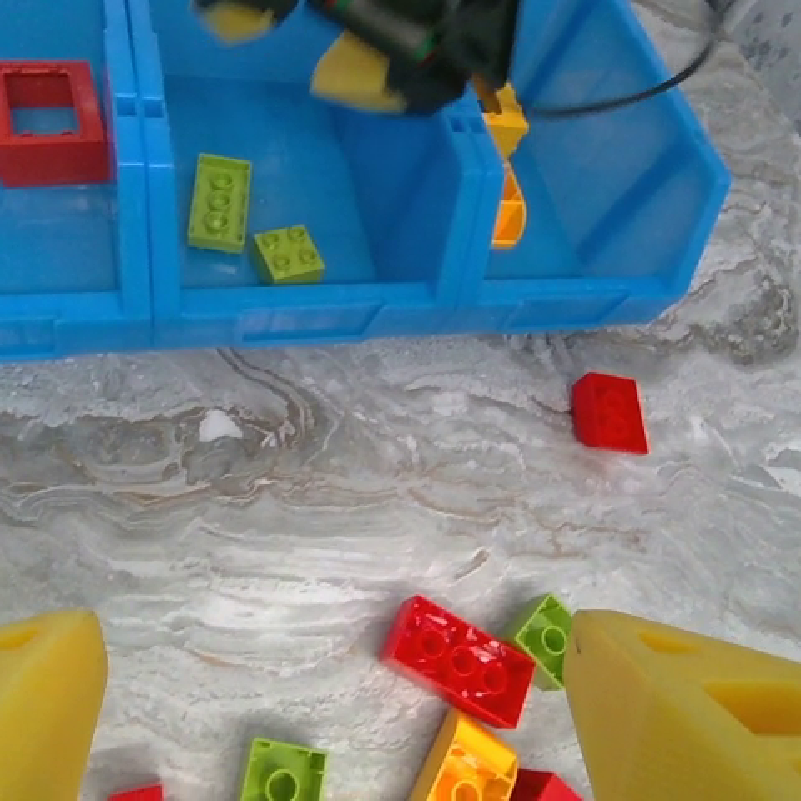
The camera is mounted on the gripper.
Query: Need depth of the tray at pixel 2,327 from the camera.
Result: Roughly 27.8 centimetres
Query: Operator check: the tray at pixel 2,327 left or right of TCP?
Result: Left
